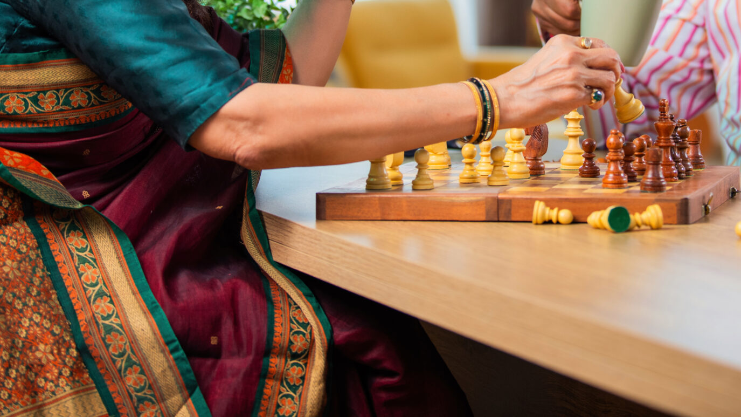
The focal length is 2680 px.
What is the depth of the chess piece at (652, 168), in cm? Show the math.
Edges: (653, 145), (653, 192)
True span ≈ 4.3 cm
Span in the image = 192 - 145 = 47 px
Depth = focal length * true span / span in the image = 2680 * 4.3 / 47 = 245.2 cm
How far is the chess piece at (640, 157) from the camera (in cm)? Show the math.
Edges: (642, 134), (638, 180)
True span ≈ 4.6 cm
Span in the image = sqrt((642 - 638)^2 + (180 - 134)^2) = 46 px
Depth = focal length * true span / span in the image = 2680 * 4.6 / 46 = 268.0 cm
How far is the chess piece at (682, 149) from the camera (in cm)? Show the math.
Edges: (683, 119), (681, 179)
True span ≈ 6.0 cm
Span in the image = sqrt((683 - 681)^2 + (179 - 119)^2) = 60 px
Depth = focal length * true span / span in the image = 2680 * 6.0 / 60 = 268.0 cm
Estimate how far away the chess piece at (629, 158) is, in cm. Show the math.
Edges: (626, 140), (632, 182)
True span ≈ 4.1 cm
Span in the image = sqrt((632 - 626)^2 + (182 - 140)^2) = 42 px
Depth = focal length * true span / span in the image = 2680 * 4.1 / 42 = 261.6 cm
